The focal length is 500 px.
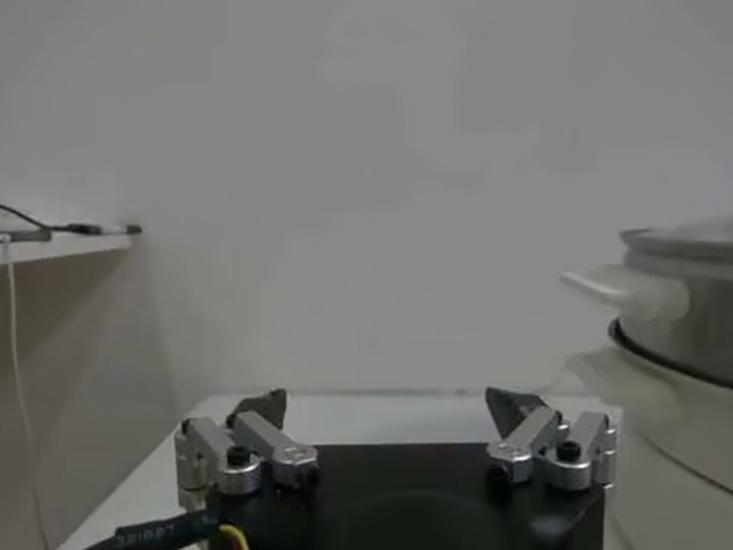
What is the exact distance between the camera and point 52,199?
2.114ft

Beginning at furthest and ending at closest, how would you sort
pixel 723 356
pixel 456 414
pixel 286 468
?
pixel 456 414, pixel 723 356, pixel 286 468

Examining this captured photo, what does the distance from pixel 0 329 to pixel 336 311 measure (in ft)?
1.533

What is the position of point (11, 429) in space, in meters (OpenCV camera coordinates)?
(-0.508, 0.221, 0.697)

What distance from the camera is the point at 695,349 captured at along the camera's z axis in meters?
0.267

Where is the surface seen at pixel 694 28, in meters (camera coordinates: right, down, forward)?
(0.374, -0.281, 0.568)

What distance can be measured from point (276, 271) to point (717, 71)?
0.573m

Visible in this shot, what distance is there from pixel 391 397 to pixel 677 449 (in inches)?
14.92

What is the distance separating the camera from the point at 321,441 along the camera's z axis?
515 millimetres

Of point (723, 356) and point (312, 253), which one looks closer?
point (723, 356)

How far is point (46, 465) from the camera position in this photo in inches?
27.73

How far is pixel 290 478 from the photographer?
5.99 inches

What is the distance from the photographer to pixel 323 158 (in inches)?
24.27

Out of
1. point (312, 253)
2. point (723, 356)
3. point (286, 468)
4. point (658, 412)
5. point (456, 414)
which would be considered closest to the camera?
point (286, 468)

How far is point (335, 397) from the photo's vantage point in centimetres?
63.3

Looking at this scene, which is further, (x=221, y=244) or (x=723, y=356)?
(x=221, y=244)

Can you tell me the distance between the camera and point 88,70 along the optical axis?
0.616 metres

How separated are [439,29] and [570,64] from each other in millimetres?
157

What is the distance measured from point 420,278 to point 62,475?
0.586 metres

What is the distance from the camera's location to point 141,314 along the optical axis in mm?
661

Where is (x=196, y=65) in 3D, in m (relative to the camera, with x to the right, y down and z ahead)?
(-0.209, -0.256, 0.608)

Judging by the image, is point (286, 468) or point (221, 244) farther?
point (221, 244)

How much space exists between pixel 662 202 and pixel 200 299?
0.591 meters
